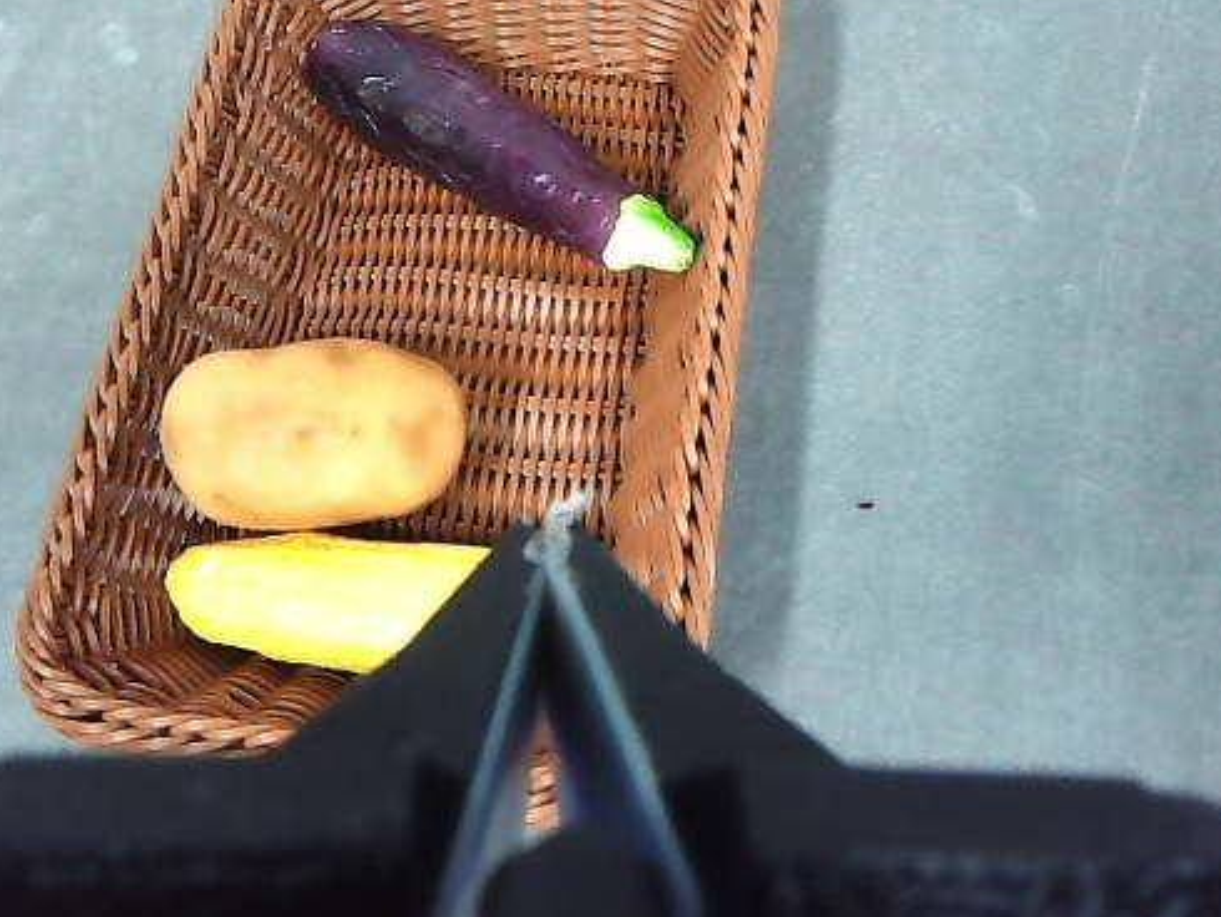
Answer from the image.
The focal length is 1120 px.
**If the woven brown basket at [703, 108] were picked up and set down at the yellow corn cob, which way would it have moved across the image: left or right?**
left

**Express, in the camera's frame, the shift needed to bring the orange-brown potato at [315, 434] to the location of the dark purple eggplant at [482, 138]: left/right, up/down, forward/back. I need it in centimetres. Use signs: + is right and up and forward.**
[4.4, 9.4, 5.4]

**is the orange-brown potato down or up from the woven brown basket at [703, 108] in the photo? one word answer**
down

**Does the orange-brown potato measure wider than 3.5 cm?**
yes

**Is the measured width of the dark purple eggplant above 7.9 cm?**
no

